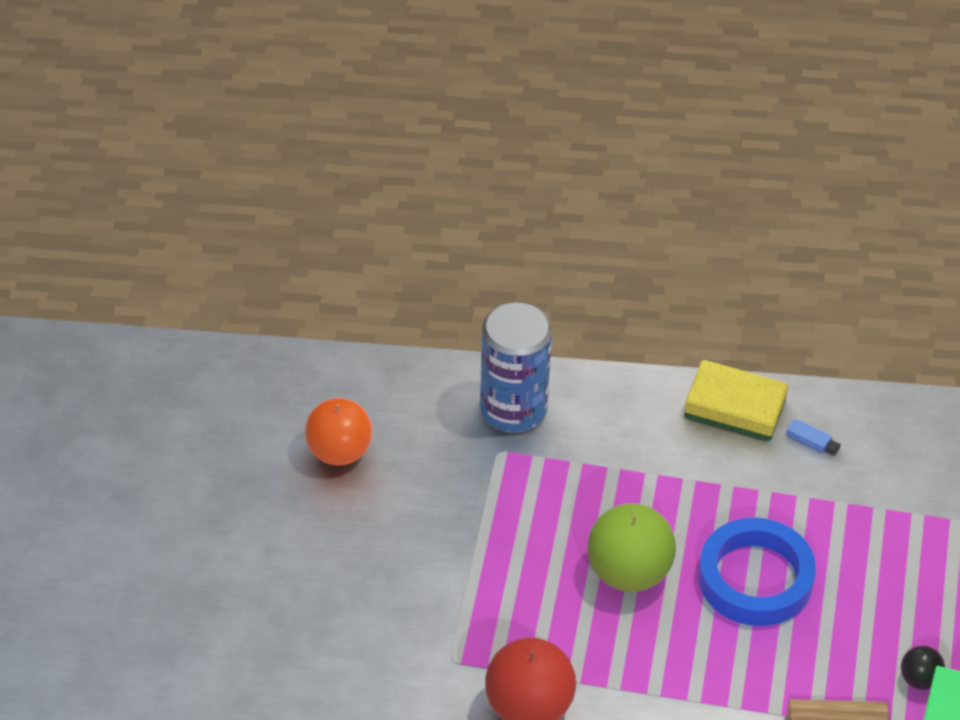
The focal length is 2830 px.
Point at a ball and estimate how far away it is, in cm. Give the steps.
Location: (920, 666)
Opposite edges: (908, 684), (933, 648)
Apparent size = √((933 − 908)² + (684 − 648)²) = 44 px
True size ≈ 3.9 cm
Distance from the camera = focal length × true size ÷ apparent size = 2830 × 3.9 ÷ 44 = 250.8 cm
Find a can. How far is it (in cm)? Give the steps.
Location: (515, 367)
Opposite edges: (481, 366), (549, 369)
Apparent size = √((549 − 481)² + (369 − 366)²) = 68 px
True size ≈ 6.4 cm
Distance from the camera = focal length × true size ÷ apparent size = 2830 × 6.4 ÷ 68 = 266.4 cm
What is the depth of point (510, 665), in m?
2.474
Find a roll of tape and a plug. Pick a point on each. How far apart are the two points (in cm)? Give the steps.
Roll of tape: at (748, 604), depth ≈ 257.8 cm
Plug: at (812, 437), depth ≈ 272.8 cm
Gap in the image plane ≈ 16.6 cm
Depth gap = 272.8 − 257.8 = 15.0 cm
Straight-line distance = √(gap in the image plane² + depth gap²) = √(16.6² + 15.0²) = 22.4 cm
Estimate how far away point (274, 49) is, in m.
4.288
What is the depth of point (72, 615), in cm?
258.6
